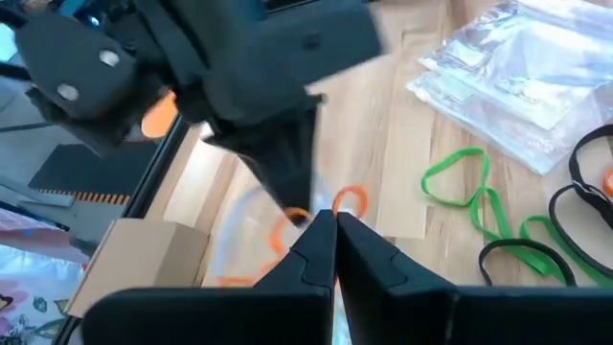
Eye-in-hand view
Q1. Could you estimate how far the point at (545,70) is from the camera?
A: 302mm B: 202mm
A1. A

Q2. what is distance of the point at (231,238) to the camera
A: 213mm B: 346mm
A2. B

Q3. I'm wondering how far the point at (161,123) is from the point at (562,86).
A: 1003mm B: 1606mm C: 626mm
A3. C

Q4. Depth to the point at (562,86), please.
A: 287mm B: 620mm
A4. A

Q5. How far away from the viewer does the point at (161,123) sit?
A: 383mm B: 617mm C: 238mm
A5. B

Q6. Which is closer: the point at (360,70), the point at (533,163)?
A: the point at (533,163) B: the point at (360,70)
A6. A

Q7. Depth estimate for the point at (381,100), please.
A: 1595mm B: 176mm C: 367mm D: 765mm
A7. C

